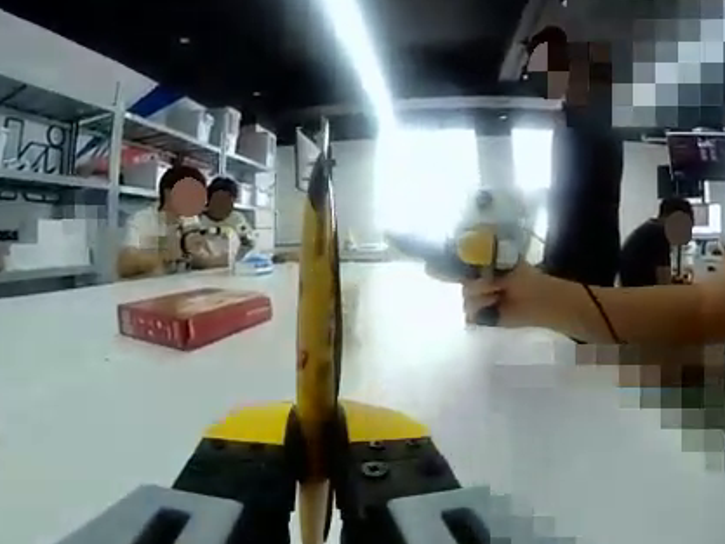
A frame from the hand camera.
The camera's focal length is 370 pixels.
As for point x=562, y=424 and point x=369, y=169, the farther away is point x=369, y=169.
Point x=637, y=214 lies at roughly 4.2 m from the camera.
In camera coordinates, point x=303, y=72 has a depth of 3.8 m.
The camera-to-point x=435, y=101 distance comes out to 4.7 m.
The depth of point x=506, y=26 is 2.8 m.
